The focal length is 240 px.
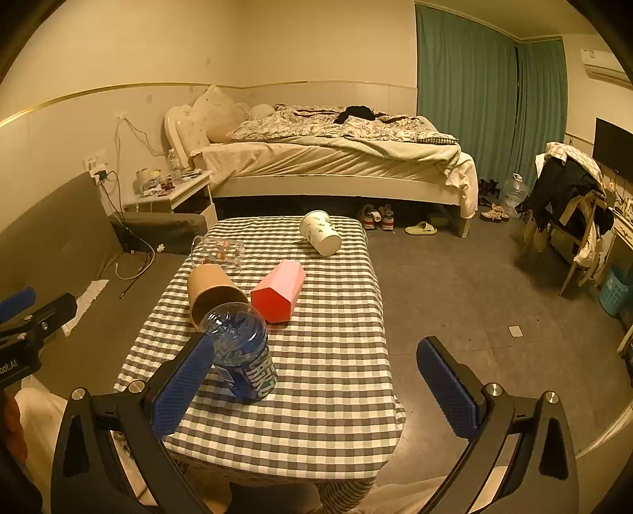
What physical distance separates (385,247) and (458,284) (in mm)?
507

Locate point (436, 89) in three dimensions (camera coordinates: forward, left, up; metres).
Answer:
(2.122, -1.463, 2.141)

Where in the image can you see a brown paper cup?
(212, 293)

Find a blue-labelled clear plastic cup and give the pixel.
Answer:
[241, 352]

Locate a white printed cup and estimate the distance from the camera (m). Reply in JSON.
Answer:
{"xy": [319, 232], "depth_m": 0.479}

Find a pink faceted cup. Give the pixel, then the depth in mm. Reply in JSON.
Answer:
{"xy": [279, 293], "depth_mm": 328}

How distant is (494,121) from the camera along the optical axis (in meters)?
2.156

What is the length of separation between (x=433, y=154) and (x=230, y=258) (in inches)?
54.16

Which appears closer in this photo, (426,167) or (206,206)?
(426,167)

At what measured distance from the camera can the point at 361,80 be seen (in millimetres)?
2188

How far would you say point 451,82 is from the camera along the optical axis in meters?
2.025

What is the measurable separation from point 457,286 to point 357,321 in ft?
3.523

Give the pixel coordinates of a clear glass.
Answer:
(218, 251)

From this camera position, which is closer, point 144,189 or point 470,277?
point 144,189

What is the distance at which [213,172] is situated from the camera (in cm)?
146.1

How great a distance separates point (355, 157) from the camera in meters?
1.374

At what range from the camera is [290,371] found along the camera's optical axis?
0.294 m

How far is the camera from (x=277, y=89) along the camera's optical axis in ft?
7.610

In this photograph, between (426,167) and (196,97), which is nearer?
(426,167)

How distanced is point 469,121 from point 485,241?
192.6 centimetres

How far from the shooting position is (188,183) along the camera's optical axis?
1187mm

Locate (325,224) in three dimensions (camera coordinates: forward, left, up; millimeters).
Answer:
(490, -19, 83)
